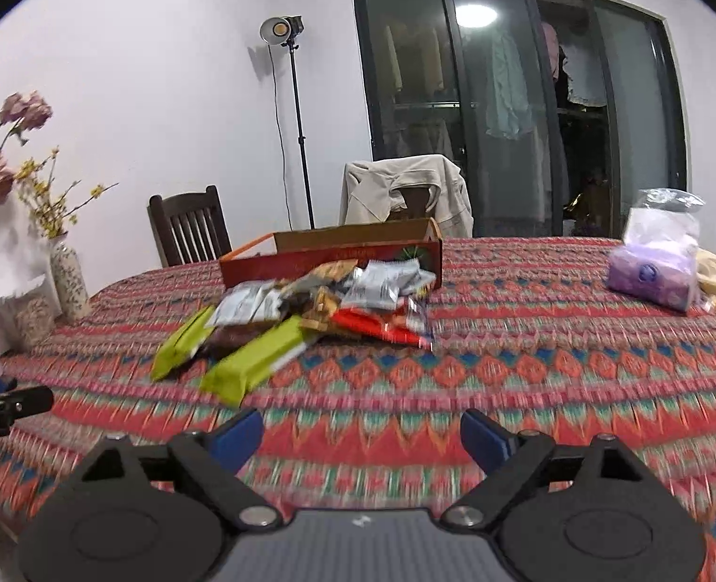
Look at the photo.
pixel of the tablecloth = (504, 366)
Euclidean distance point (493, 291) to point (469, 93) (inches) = 75.9
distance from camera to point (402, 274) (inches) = 14.7
